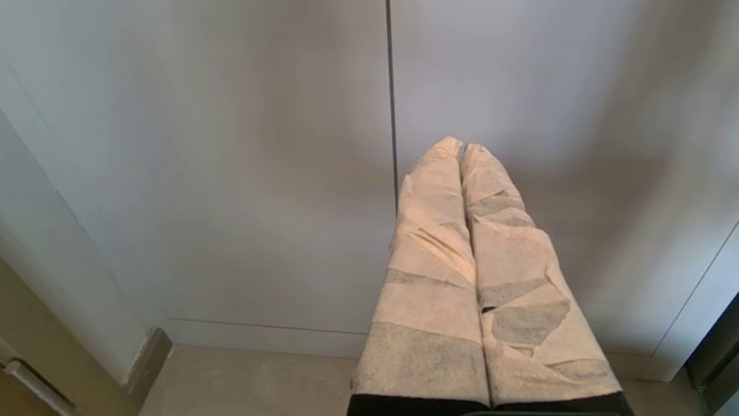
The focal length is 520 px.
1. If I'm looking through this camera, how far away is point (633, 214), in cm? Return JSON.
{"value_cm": 68.8}
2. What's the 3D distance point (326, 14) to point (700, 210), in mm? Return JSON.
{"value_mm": 536}
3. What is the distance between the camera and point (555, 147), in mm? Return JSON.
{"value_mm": 624}
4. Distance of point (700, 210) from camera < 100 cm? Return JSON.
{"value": true}
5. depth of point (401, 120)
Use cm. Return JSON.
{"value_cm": 62.4}
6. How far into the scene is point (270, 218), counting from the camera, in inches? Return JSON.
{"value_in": 31.3}
